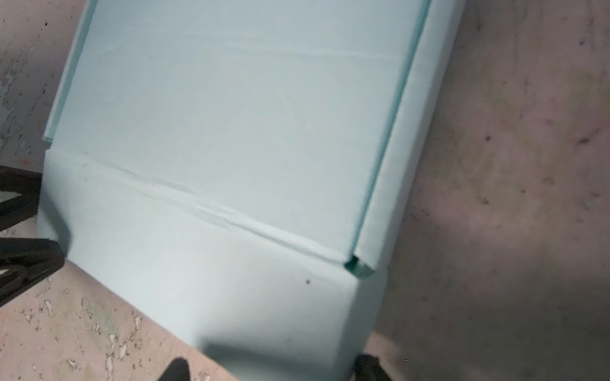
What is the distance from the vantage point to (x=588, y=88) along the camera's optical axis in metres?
0.107

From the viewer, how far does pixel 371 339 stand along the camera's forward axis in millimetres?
114

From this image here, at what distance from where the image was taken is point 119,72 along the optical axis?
125mm

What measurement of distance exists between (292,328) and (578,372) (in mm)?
79

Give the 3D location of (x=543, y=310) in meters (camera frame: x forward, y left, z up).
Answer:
(0.101, -0.068, -0.032)

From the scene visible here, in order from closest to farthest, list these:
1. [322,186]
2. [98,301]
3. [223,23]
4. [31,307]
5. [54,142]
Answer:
1. [322,186]
2. [223,23]
3. [54,142]
4. [98,301]
5. [31,307]

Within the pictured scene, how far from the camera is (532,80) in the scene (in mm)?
112

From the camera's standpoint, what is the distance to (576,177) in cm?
10.4

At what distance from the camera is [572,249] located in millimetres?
101

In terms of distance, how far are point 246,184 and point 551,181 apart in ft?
0.300

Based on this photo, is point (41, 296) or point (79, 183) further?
point (41, 296)

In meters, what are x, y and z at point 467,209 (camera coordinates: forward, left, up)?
(0.112, -0.052, -0.006)

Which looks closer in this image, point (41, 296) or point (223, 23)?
point (223, 23)

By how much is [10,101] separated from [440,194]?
12.47 inches

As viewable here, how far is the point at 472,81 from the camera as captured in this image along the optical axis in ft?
0.386

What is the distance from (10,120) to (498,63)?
0.320 metres

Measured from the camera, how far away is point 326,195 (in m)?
0.085

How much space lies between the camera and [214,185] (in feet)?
0.322

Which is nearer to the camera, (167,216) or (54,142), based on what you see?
(167,216)

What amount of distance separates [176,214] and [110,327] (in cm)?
10.2

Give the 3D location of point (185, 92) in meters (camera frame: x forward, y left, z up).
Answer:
(0.110, 0.043, 0.033)

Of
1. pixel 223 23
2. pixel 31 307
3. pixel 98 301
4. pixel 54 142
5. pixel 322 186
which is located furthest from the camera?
pixel 31 307

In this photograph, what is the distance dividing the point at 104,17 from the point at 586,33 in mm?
180
